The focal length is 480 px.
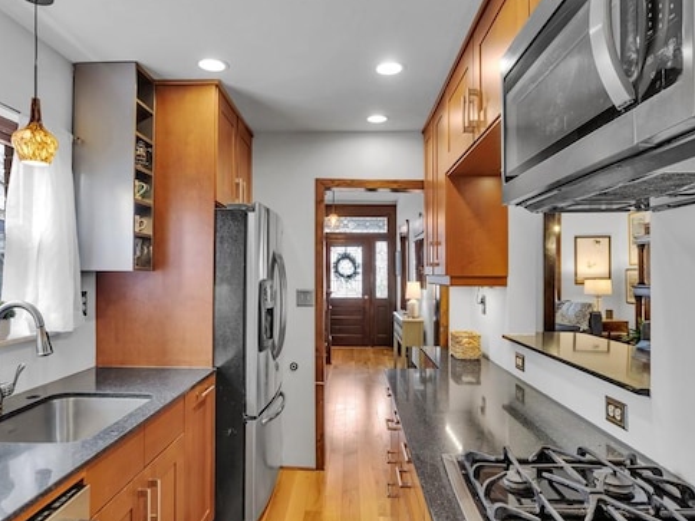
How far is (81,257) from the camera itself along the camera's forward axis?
7.76 feet

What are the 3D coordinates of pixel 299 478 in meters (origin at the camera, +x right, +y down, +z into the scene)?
(-0.33, 1.51, 3.29)

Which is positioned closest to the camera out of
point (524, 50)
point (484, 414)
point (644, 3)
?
point (644, 3)

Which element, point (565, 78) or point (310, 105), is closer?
point (565, 78)

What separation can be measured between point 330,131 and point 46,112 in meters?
1.87

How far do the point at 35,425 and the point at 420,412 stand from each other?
150cm

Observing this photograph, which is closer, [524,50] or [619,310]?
[524,50]

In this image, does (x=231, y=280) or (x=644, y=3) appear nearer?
(x=644, y=3)

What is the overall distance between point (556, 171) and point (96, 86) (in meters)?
2.32

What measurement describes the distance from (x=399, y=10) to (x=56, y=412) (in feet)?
7.06

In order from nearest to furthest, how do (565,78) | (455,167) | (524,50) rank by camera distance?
1. (565,78)
2. (524,50)
3. (455,167)

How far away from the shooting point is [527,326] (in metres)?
2.49

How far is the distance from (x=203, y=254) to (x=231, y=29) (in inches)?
45.2

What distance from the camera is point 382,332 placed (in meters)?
8.81

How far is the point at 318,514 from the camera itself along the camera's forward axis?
2784 millimetres

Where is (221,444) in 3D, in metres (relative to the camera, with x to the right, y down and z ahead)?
(-0.68, 1.00, 2.58)

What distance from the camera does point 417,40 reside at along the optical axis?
86.8 inches

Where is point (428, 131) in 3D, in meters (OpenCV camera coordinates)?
(0.54, -0.87, 3.30)

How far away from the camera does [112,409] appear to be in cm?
202

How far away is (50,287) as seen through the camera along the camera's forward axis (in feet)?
6.84

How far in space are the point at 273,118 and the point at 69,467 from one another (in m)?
2.52

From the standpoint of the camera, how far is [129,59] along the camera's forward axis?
7.79ft

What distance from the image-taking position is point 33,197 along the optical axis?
2044 millimetres
